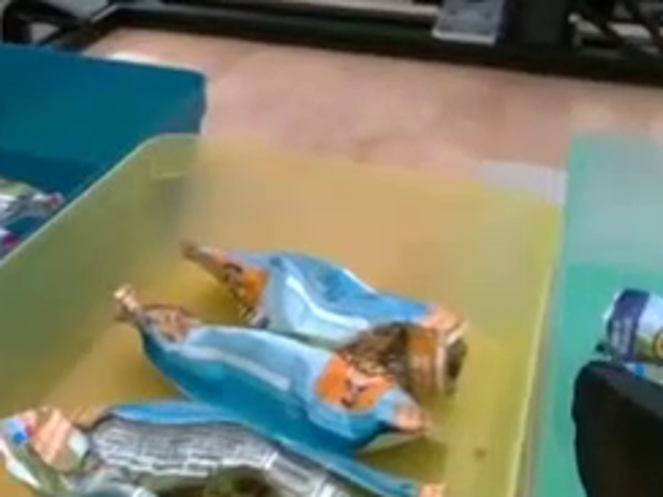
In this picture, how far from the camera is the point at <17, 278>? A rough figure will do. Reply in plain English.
Along the camera's viewing axis, the point at <17, 278> is 31 centimetres out.
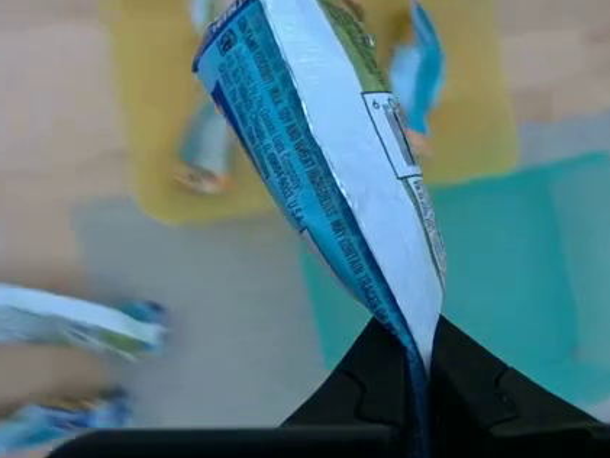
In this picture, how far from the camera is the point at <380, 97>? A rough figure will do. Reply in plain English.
Along the camera's viewing axis, the point at <380, 97> is 9 centimetres out.
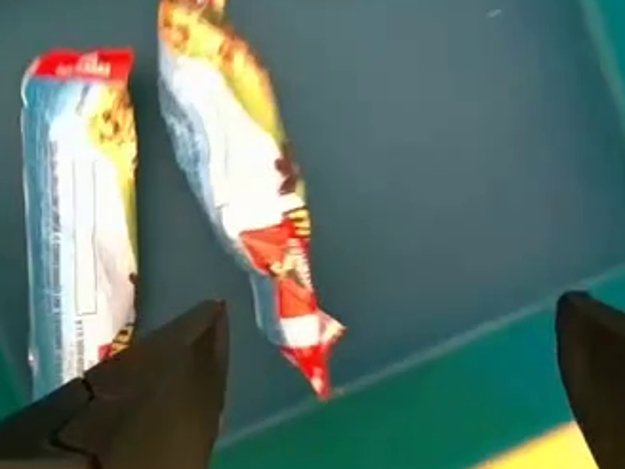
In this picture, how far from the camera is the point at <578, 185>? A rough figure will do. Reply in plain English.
Along the camera's viewing axis, the point at <578, 185> is 22 centimetres out.
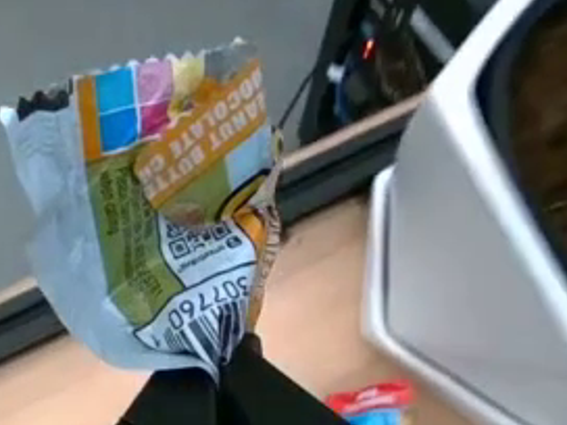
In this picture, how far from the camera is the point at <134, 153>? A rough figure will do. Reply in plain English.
Along the camera's viewing axis, the point at <134, 153> is 9 centimetres out.
